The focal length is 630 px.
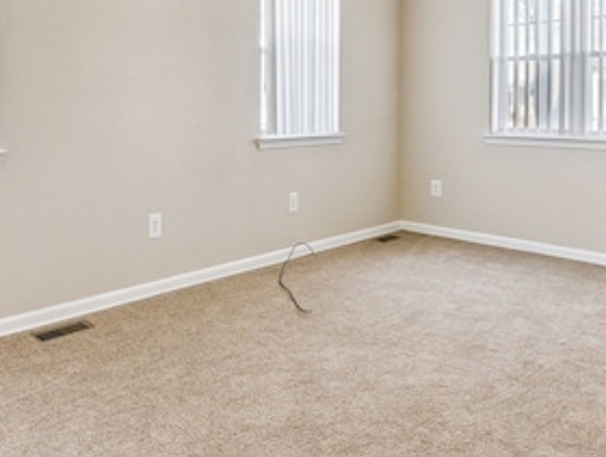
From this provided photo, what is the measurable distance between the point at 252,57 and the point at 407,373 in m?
2.14

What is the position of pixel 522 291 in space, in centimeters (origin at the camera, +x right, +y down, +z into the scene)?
(120, 31, 381)

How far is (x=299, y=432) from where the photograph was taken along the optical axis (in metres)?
2.19

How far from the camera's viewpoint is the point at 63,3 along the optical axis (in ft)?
9.16

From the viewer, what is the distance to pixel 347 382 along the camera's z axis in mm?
2568

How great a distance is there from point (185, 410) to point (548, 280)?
2585mm

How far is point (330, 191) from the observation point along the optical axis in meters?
4.65

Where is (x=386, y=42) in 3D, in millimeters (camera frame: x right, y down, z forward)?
(662, -1520, 5001)

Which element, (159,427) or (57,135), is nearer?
(159,427)

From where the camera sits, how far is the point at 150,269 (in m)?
3.47

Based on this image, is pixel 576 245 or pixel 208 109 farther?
pixel 576 245

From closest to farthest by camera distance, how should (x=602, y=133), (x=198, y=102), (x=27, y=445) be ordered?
(x=27, y=445), (x=198, y=102), (x=602, y=133)

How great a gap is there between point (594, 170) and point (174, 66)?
9.41 feet

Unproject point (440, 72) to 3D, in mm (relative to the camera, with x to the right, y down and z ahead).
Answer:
(1068, -1254, 4980)

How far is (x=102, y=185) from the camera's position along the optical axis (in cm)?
315

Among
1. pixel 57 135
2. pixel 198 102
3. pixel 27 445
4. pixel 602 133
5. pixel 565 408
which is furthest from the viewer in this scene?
pixel 602 133

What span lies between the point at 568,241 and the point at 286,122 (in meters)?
2.09

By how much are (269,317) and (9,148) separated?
4.89 ft

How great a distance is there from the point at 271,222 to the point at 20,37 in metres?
2.04

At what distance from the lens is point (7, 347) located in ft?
8.86

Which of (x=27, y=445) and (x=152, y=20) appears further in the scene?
(x=152, y=20)

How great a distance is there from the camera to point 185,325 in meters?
3.06

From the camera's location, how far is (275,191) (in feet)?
13.7
